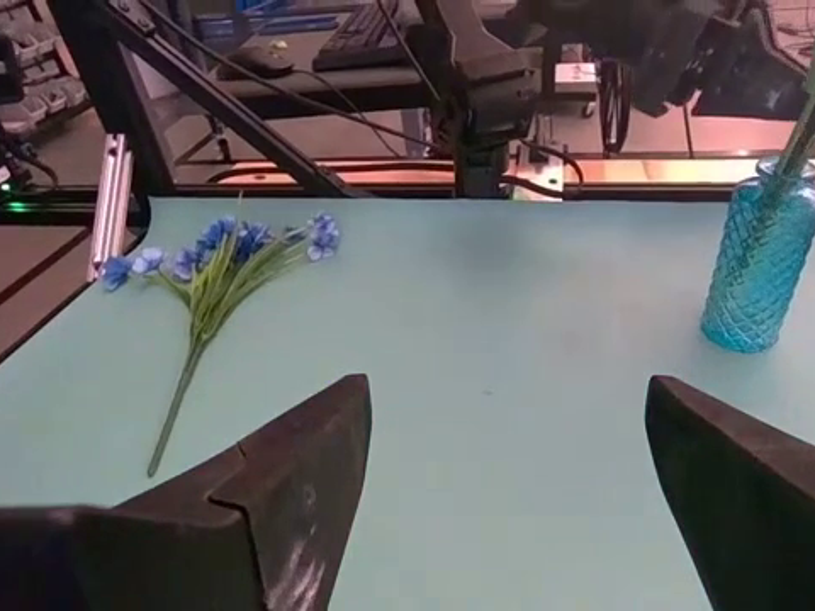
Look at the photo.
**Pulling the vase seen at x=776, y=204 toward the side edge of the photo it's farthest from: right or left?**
left

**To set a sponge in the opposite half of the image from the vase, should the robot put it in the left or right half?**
left

